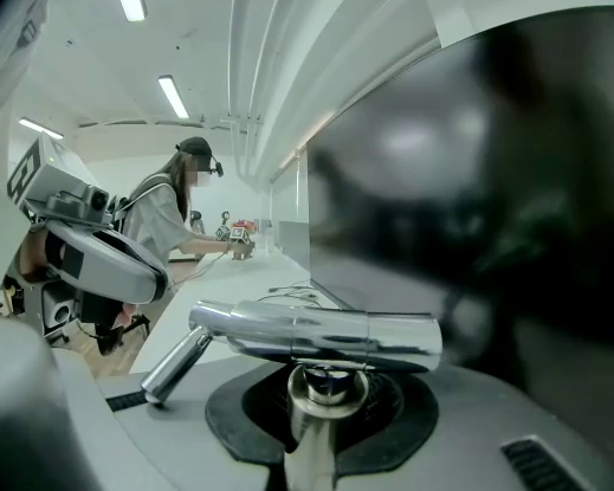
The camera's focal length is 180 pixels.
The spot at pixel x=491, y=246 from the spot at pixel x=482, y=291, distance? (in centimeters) about 3.8 centimeters
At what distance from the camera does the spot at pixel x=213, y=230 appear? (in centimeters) about 356.2 centimeters
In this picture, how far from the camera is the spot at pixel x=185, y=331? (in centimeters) about 38.8 centimeters
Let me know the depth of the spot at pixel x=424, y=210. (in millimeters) about 152 millimeters
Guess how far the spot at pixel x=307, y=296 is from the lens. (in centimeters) about 62.3 centimeters
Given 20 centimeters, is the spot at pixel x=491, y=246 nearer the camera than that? yes
